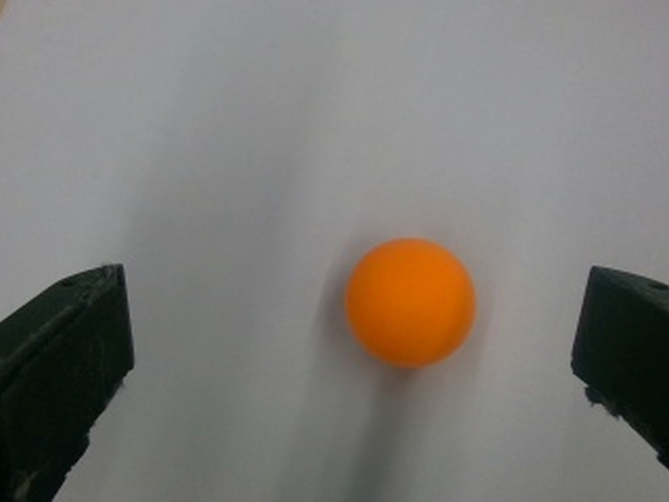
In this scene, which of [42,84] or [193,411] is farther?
[42,84]

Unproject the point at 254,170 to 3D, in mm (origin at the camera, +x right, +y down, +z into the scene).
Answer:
(-34, -34, 191)

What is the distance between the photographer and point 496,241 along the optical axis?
0.171 meters

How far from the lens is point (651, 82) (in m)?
0.175

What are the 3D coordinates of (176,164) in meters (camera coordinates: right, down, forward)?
(-0.070, -0.038, 0.197)

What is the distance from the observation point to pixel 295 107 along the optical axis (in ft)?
0.638

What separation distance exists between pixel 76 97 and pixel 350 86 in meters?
0.133

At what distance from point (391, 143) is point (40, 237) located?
0.162m

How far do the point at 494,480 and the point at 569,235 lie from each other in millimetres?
89

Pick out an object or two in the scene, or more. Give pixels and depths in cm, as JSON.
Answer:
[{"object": "ball", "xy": [410, 304], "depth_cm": 13.3}]

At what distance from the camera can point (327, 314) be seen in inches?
6.85

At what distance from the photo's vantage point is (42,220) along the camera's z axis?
0.201 m

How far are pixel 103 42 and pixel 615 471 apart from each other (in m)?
0.277

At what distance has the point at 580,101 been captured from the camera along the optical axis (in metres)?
0.178

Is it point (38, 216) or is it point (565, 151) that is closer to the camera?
point (565, 151)

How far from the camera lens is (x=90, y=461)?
175mm

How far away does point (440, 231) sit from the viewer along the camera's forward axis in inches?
6.87

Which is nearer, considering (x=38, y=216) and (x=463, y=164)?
(x=463, y=164)
